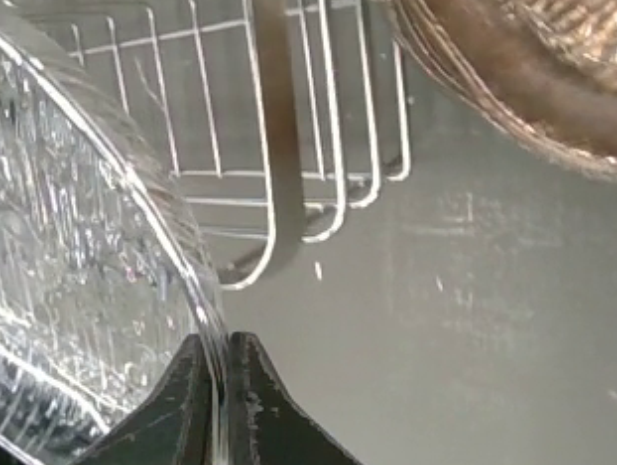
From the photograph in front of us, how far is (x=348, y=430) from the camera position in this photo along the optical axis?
0.36m

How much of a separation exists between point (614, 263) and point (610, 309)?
0.02 meters

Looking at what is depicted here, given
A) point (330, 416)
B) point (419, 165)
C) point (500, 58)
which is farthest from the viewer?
point (330, 416)

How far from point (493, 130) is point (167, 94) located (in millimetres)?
179

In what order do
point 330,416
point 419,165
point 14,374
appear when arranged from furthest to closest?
point 330,416 > point 419,165 > point 14,374

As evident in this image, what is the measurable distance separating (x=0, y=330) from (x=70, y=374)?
0.070 feet

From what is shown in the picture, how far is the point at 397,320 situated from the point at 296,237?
0.421 feet

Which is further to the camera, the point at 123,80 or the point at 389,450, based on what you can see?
the point at 123,80

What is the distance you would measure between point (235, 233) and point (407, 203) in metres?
0.10

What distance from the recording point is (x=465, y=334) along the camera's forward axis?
1.010ft

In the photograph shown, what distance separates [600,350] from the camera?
274mm

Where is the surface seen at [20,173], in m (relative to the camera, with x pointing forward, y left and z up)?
(0.154, 0.058, 0.012)

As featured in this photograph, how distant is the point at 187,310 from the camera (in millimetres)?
139

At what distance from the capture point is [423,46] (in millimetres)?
249

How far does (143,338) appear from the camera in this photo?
0.16 meters

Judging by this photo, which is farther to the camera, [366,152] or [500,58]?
[366,152]

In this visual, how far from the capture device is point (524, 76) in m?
0.23

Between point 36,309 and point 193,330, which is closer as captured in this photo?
point 193,330

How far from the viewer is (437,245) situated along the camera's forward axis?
30.7 centimetres

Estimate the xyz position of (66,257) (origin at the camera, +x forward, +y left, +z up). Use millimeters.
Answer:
(161, 51, -5)

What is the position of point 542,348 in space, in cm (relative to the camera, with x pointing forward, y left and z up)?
(28.8, -8.4, -4.2)

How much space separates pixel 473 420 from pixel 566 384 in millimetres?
45

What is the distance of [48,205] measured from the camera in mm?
155
